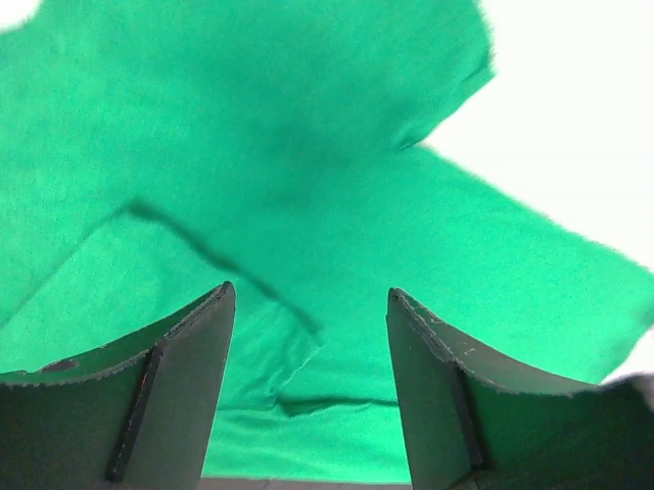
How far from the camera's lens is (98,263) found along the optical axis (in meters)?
0.230

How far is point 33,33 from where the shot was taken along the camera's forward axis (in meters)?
0.172

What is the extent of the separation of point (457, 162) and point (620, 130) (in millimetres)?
137

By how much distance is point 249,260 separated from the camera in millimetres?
259

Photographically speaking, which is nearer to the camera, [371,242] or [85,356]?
[85,356]

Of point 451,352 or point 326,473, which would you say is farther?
point 326,473

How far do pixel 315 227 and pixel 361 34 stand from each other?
0.376ft

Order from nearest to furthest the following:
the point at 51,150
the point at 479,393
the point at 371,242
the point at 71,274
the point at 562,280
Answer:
the point at 479,393 → the point at 51,150 → the point at 71,274 → the point at 371,242 → the point at 562,280

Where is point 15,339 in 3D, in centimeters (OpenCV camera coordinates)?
(-18.8, 5.6, 24.0)

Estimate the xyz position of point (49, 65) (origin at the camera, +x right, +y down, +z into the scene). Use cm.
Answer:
(-12.5, -8.2, 17.9)

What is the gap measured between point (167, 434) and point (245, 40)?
0.591ft

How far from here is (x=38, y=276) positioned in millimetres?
224

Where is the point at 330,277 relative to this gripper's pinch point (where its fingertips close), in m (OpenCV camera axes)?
(0.009, 0.003, 0.134)

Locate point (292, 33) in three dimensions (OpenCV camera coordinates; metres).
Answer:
(-0.017, -0.109, 0.201)

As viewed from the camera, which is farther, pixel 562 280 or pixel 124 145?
pixel 562 280

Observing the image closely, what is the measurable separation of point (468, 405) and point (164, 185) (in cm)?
20.0

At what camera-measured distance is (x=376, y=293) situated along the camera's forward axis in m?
0.303

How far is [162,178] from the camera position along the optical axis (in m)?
0.218

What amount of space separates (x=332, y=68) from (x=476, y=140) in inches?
4.37

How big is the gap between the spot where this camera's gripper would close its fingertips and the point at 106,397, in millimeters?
90

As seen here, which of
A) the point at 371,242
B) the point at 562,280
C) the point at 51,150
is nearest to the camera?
the point at 51,150

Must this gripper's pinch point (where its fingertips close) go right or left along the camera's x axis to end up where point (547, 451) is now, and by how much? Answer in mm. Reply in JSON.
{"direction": "right", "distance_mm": 33}

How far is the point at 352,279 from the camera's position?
0.290m

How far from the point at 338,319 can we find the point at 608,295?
0.283m

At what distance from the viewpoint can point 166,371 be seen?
8.8 cm

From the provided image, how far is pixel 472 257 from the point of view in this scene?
31.2 cm

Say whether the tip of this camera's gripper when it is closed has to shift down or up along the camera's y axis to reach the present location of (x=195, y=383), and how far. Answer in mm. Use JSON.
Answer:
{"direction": "down", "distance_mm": 19}
